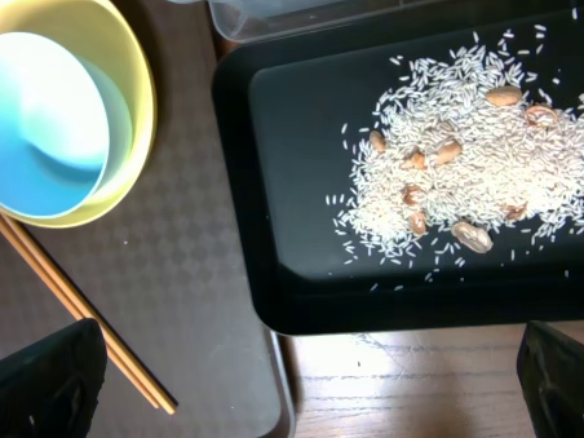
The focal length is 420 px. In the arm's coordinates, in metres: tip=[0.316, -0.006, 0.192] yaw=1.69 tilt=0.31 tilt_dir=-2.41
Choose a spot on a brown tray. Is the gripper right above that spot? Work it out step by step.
Brown tray: at (150, 261)
Where the gripper would land: (360, 203)
Offset right in the picture: about -0.164 m
Offset up in the picture: about -0.054 m
Picture right, in the arm's axes = (cos(yaw), sin(yaw)) = (cos(1.69), sin(1.69)) = (-0.119, 0.993)
Picture up, in the arm's axes = (-sin(yaw), cos(yaw)) = (-0.993, -0.119)
Move = offset right * picture right + offset up * picture up = -0.164 * (-0.119, 0.993) + (-0.054) * (-0.993, -0.119) = (0.073, -0.156) m
Goal = tip + move = (0.316, -0.006) + (0.073, -0.156) = (0.389, -0.162) m
Length of the move = sqrt(0.073^2 + (-0.156)^2) = 0.172 m
Lined up (within 0.02 m)? 0.172 >= 0.02, so no
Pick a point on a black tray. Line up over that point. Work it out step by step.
Black tray: at (302, 83)
Where the gripper would land: (360, 203)
Offset right in the picture: about -0.040 m
Offset up in the picture: about 0.080 m
Picture right, in the arm's axes = (cos(yaw), sin(yaw)) = (cos(1.69), sin(1.69)) = (-0.119, 0.993)
Picture up, in the arm's axes = (-sin(yaw), cos(yaw)) = (-0.993, -0.119)
Move = offset right * picture right + offset up * picture up = -0.040 * (-0.119, 0.993) + 0.080 * (-0.993, -0.119) = (-0.075, -0.049) m
Goal = tip + move = (0.316, -0.006) + (-0.075, -0.049) = (0.241, -0.055) m
Length of the move = sqrt((-0.075)^2 + (-0.049)^2) = 0.090 m
Lined up before the move (within 0.02 m)? 0.090 >= 0.02, so no
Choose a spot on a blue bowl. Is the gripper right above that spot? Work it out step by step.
Blue bowl: at (30, 123)
Where the gripper would land: (360, 203)
Offset right in the picture: about -0.252 m
Offset up in the picture: about 0.053 m
Picture right, in the arm's axes = (cos(yaw), sin(yaw)) = (cos(1.69), sin(1.69)) = (-0.119, 0.993)
Picture up, in the arm's axes = (-sin(yaw), cos(yaw)) = (-0.993, -0.119)
Move = offset right * picture right + offset up * picture up = -0.252 * (-0.119, 0.993) + 0.053 * (-0.993, -0.119) = (-0.023, -0.257) m
Goal = tip + move = (0.316, -0.006) + (-0.023, -0.257) = (0.293, -0.263) m
Length of the move = sqrt((-0.023)^2 + (-0.257)^2) = 0.258 m
Lined up (within 0.02 m)? 0.258 >= 0.02, so no
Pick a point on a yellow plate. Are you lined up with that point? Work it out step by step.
Yellow plate: at (47, 4)
Where the gripper would land: (360, 203)
Offset right in the picture: about -0.227 m
Offset up in the picture: about 0.138 m
Picture right, in the arm's axes = (cos(yaw), sin(yaw)) = (cos(1.69), sin(1.69)) = (-0.119, 0.993)
Picture up, in the arm's axes = (-sin(yaw), cos(yaw)) = (-0.993, -0.119)
Move = offset right * picture right + offset up * picture up = -0.227 * (-0.119, 0.993) + 0.138 * (-0.993, -0.119) = (-0.110, -0.242) m
Goal = tip + move = (0.316, -0.006) + (-0.110, -0.242) = (0.206, -0.248) m
Length of the move = sqrt((-0.110)^2 + (-0.242)^2) = 0.266 m
Lined up (within 0.02 m)? 0.266 >= 0.02, so no
